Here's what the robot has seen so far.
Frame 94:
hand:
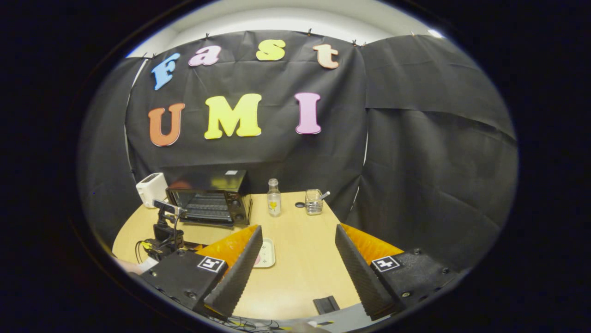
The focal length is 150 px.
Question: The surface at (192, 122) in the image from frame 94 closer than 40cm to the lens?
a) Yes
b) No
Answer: b)

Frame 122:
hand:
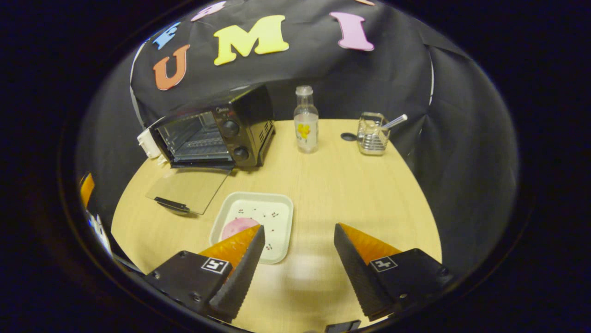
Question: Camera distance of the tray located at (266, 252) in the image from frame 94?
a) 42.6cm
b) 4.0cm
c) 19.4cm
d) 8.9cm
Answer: a)

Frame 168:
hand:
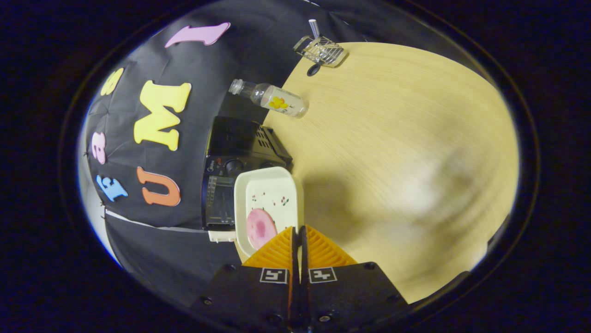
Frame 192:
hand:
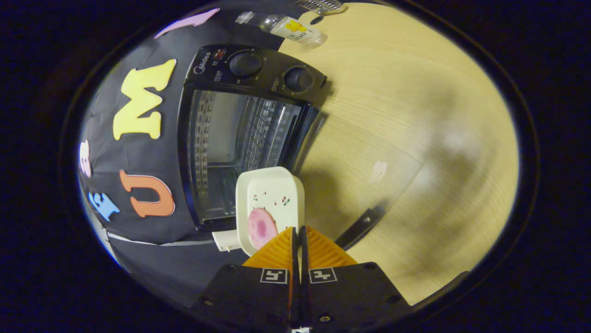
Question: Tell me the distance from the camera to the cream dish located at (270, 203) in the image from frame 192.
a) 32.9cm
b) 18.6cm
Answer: b)

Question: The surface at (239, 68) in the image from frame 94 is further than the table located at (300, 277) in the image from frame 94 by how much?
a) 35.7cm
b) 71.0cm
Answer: a)

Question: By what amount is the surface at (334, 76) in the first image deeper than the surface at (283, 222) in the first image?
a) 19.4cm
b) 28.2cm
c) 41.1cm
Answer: a)

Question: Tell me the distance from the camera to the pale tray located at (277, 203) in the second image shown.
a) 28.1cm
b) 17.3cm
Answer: a)

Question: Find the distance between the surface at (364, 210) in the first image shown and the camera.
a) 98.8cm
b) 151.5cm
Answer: a)

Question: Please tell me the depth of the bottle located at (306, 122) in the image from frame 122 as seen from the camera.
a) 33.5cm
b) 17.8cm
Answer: a)

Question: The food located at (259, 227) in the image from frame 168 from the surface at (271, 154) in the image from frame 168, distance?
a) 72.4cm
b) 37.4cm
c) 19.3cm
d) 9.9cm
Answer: c)

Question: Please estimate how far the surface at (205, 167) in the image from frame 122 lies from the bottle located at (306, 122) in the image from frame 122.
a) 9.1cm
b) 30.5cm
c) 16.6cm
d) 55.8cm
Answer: b)

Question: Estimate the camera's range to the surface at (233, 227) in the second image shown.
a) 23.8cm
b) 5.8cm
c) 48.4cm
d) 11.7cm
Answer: a)

